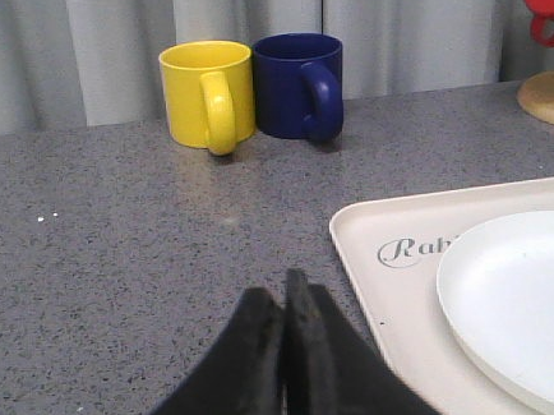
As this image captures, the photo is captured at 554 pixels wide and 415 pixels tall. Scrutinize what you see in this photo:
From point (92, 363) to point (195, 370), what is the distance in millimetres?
298

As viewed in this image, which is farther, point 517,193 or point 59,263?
point 517,193

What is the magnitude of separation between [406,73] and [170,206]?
330mm

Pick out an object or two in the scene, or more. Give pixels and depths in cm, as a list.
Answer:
- grey countertop (65, 276): 43.8 cm

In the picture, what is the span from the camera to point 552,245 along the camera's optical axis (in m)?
0.424

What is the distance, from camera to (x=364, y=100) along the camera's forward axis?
68.6cm

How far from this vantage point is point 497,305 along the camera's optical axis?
38.0 centimetres

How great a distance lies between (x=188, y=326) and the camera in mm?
385

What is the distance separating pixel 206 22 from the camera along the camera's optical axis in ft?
2.062

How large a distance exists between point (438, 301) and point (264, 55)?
342 millimetres

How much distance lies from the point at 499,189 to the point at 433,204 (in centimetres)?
5.4

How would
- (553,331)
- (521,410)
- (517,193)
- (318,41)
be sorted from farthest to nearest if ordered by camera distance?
(318,41), (517,193), (553,331), (521,410)

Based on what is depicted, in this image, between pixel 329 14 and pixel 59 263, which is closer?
pixel 59 263

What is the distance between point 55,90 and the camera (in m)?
0.666

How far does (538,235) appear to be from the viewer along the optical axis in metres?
0.428

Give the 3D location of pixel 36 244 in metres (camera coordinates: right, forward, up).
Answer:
(-0.180, 0.473, -0.027)

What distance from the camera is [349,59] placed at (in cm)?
66.4

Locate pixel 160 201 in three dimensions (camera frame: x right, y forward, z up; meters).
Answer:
(-0.097, 0.519, 0.005)
